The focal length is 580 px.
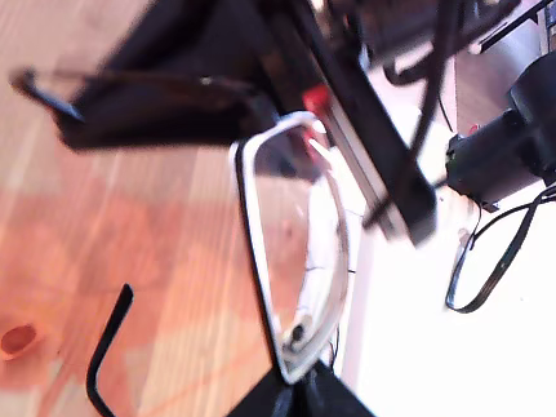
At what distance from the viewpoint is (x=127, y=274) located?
315 mm

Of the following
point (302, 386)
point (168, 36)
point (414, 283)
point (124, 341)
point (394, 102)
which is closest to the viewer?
point (302, 386)

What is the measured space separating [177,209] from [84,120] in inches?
6.15

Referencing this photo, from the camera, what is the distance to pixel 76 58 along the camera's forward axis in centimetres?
35.3

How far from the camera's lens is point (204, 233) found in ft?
1.156

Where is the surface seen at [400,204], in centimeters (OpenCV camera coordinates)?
(3.3, -0.1, 15.8)

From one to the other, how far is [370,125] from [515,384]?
1.185 ft

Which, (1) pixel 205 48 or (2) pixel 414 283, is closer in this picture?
(1) pixel 205 48

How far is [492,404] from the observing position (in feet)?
1.389

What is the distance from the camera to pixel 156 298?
318 millimetres

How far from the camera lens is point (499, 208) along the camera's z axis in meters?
0.517

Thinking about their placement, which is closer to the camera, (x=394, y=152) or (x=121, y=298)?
(x=394, y=152)

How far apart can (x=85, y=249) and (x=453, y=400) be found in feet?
0.885

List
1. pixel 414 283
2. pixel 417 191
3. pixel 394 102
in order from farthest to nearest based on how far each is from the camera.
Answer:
pixel 394 102, pixel 414 283, pixel 417 191

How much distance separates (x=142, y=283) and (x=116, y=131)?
0.449 feet

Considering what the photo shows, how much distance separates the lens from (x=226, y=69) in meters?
0.175

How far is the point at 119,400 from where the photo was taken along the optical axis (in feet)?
0.938

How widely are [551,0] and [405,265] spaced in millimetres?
2367

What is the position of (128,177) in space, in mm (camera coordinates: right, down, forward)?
(-86, -18, 339)

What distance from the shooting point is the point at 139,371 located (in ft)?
0.975

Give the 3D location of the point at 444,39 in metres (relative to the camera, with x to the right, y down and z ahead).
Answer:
(0.048, -0.048, 0.172)

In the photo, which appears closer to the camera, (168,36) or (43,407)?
(168,36)

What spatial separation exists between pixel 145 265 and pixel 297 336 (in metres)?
0.227
